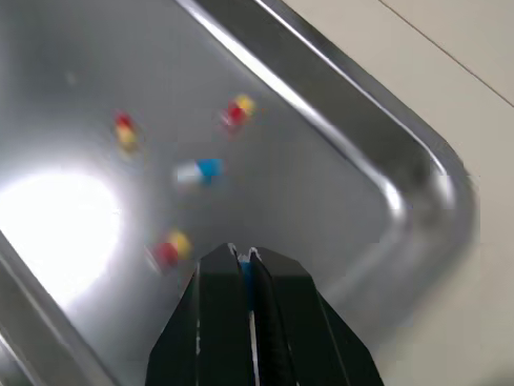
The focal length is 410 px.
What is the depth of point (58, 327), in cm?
16.7
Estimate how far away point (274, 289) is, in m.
0.076
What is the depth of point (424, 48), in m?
0.259
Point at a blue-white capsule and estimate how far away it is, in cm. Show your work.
Pixel: (198, 173)
Edge pixels: (174, 174), (222, 170)
Apparent size = √((222 - 174)² + (174 - 170)²) = 48 px
Physical size ≈ 2.4 cm
Distance from the camera = focal length · physical size / apparent size = 410 · 2.4 / 48 = 20.5 cm
